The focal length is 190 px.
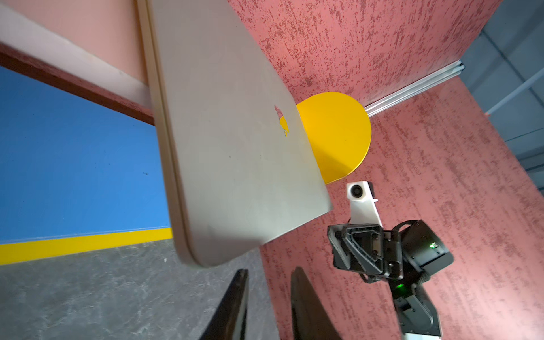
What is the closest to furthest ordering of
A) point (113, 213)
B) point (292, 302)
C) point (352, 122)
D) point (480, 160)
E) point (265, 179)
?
point (292, 302)
point (265, 179)
point (113, 213)
point (352, 122)
point (480, 160)

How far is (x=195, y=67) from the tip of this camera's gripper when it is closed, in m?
0.106

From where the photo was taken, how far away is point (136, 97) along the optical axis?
0.275 feet

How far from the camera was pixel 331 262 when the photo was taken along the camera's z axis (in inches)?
30.74

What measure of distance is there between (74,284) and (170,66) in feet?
1.446

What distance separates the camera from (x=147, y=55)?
7.9 cm

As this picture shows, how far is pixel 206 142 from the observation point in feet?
0.277

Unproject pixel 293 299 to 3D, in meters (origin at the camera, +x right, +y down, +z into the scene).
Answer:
(0.010, 0.054, 0.084)

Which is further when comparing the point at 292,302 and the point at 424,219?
the point at 424,219

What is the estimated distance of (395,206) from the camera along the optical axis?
715 mm

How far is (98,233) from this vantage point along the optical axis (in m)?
0.264

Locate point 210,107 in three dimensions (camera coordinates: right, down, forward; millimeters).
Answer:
(-30, -29, 97)

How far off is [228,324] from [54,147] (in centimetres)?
33.9

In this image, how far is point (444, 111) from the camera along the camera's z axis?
27.28 inches

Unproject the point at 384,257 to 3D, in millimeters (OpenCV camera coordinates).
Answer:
(169, 123, 283)

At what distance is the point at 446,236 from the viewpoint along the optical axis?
64.1 cm

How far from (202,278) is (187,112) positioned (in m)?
0.585

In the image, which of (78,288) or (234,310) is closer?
(234,310)

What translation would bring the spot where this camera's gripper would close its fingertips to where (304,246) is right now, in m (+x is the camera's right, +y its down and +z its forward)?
(0.151, 0.266, 0.742)

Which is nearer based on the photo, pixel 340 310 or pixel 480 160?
pixel 480 160

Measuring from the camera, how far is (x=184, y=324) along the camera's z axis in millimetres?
460

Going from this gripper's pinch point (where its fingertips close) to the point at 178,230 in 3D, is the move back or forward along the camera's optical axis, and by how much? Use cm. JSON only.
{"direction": "back", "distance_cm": 3.3}

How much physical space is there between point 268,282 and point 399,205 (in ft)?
2.068

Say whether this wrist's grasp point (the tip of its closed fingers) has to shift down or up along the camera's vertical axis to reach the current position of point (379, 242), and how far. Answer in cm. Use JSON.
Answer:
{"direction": "down", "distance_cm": 5.3}

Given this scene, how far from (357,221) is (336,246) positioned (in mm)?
85

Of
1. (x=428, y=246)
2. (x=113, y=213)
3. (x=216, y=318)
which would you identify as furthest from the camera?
(x=428, y=246)

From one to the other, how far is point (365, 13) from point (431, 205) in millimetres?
628
